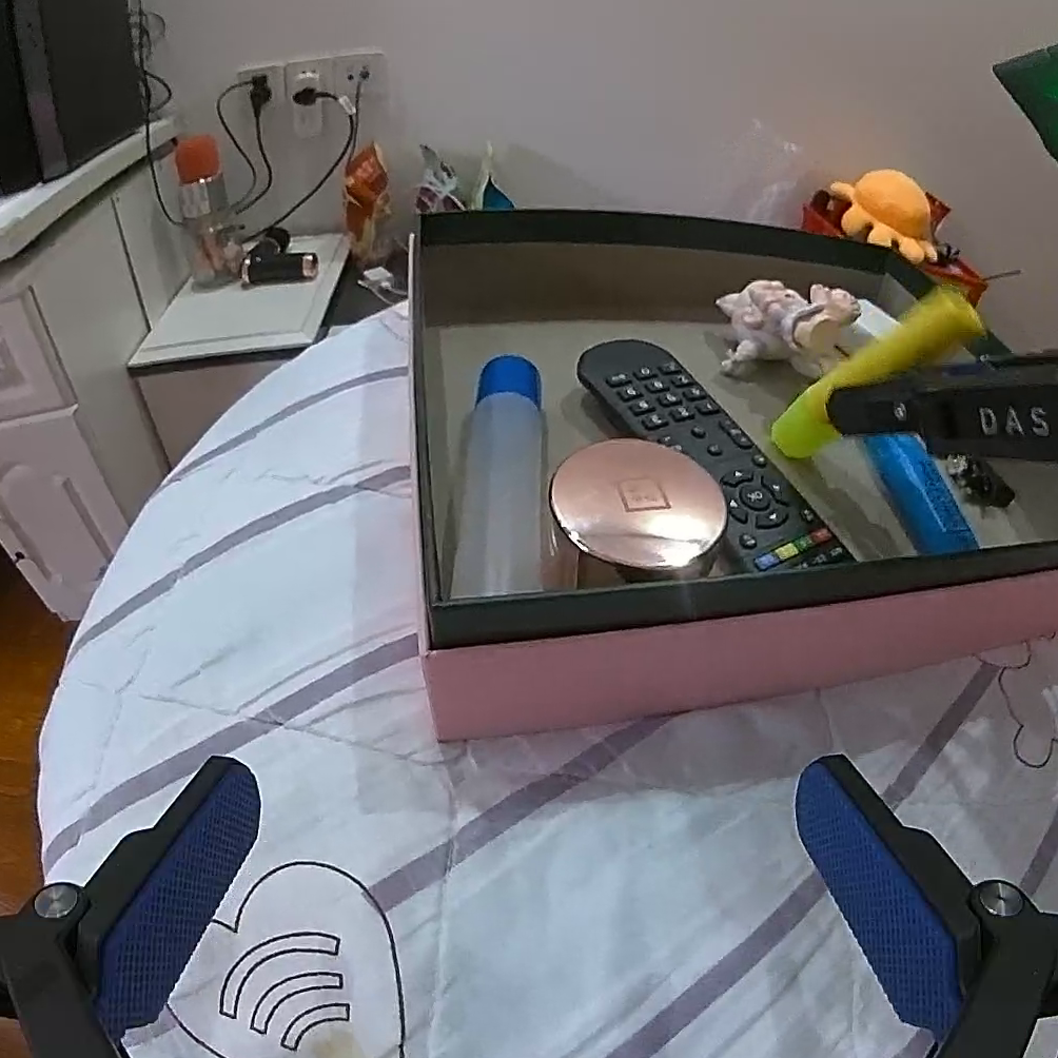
| object width the rose-gold round tin | 1.7 in. |
| range to the pink box | 6.5 in. |
| nearer of the printed heart and the blue cap | The printed heart. |
| line length the rose-gold round tin at (635, 514) to the striped tablecloth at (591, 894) | 3.7 in. |
